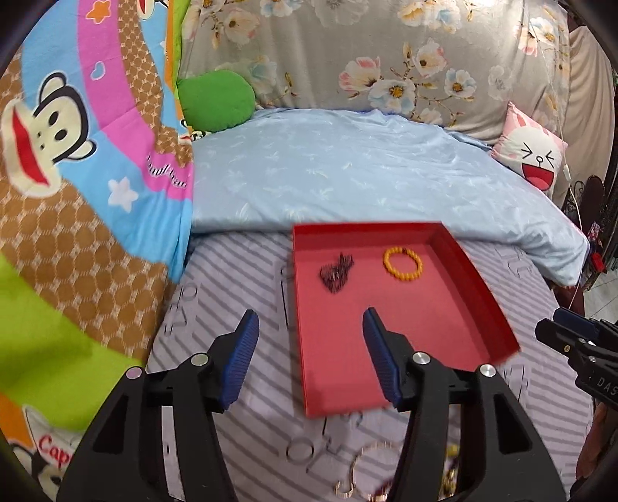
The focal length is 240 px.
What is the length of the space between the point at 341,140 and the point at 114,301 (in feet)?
2.24

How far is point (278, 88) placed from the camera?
844 mm

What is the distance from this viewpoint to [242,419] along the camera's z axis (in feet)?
0.59

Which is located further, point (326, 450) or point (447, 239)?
point (447, 239)

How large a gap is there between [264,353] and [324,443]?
4.56 inches

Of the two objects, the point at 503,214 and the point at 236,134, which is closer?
the point at 503,214

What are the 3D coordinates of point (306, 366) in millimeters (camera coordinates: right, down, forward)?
(-3, 119, 226)

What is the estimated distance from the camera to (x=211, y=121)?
708mm

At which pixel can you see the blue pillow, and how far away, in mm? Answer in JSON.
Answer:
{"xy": [367, 170], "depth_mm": 496}

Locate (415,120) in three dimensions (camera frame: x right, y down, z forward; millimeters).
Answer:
(510, -627, 936)

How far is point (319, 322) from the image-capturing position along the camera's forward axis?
0.27 m

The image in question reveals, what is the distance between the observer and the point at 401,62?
2.336 feet

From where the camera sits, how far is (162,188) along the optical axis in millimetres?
368

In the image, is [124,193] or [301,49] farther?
[301,49]

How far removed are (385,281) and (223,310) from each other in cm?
21.6

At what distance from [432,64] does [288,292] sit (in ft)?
3.60

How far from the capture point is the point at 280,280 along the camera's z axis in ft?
1.02

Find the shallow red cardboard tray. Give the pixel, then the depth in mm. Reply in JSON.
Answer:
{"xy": [479, 286], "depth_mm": 253}

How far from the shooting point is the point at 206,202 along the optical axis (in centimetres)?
38.2

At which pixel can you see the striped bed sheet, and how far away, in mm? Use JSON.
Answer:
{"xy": [240, 278], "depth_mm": 313}
